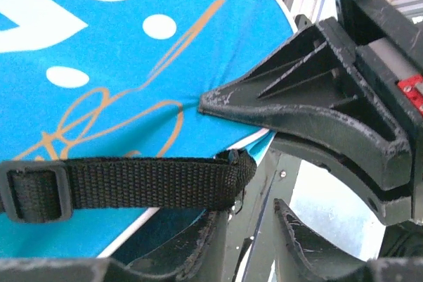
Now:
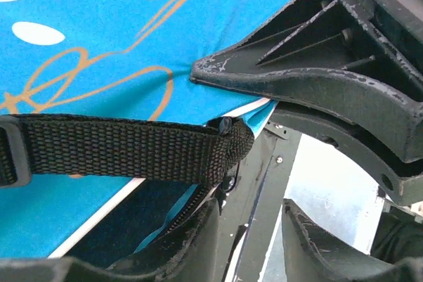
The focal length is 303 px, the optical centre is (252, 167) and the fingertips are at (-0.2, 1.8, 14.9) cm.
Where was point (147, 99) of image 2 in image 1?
[160, 131]
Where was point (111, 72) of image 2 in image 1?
[129, 108]
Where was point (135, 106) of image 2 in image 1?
[150, 138]
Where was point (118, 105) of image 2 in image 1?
[135, 138]
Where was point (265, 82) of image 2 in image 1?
[264, 116]
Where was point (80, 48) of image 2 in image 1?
[102, 87]
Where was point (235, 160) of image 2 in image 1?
[242, 186]
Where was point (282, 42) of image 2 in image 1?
[279, 79]
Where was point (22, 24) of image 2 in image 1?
[55, 70]
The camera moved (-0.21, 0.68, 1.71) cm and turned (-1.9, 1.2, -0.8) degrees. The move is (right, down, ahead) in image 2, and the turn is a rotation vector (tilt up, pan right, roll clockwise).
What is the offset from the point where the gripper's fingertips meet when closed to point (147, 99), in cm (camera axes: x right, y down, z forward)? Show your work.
In image 1: (160, 131)
Lens distortion: small
With the camera's turn undone = (160, 131) rotated by (1.9, -1.2, 0.8) degrees = (153, 119)
Disparity in y = 119 - 99 = 20 px
Pixels from centre = 119 - 167 = -48 px
Depth = (focal length * move down - pixels from centre * move ahead) / disparity = (303 * 0.68 - (-48) * 1.71) / 20 = (206.04 - (-82.08)) / 20 = 288.12 / 20 = 14.4 cm
Right of the camera = (x - centre x) * depth / focal length = (147 - 252) * 14.4 / 303 = -5.0 cm
Down from the camera = (y - centre y) * depth / focal length = (99 - 167) * 14.4 / 303 = -3.2 cm
Offset = (right, down, depth) - fingertips = (-5.0, -3.2, 14.4) - (-0.2, 1.8, 14.9) = (-4.8, -5.0, -0.5) cm
Would the fingertips close on that exact spot? no
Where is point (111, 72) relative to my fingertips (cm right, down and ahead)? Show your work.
In image 1: (129, 108)
Lens distortion: small
With the camera's turn undone = (129, 108) rotated by (1.9, -1.2, 0.8) degrees = (122, 95)
Disparity in y = 95 - 72 = 23 px
Pixels from centre = 95 - 167 = -72 px
Depth = (focal length * move down - pixels from centre * move ahead) / disparity = (303 * 0.68 - (-72) * 1.71) / 23 = (206.04 - (-123.12)) / 23 = 329.16 / 23 = 14.3 cm
Right of the camera = (x - centre x) * depth / focal length = (111 - 252) * 14.3 / 303 = -6.7 cm
Down from the camera = (y - centre y) * depth / focal length = (72 - 167) * 14.3 / 303 = -4.5 cm
Offset = (right, down, depth) - fingertips = (-6.7, -4.5, 14.3) - (-0.2, 1.8, 14.9) = (-6.5, -6.3, -0.6) cm
Would the fingertips close on that exact spot? no
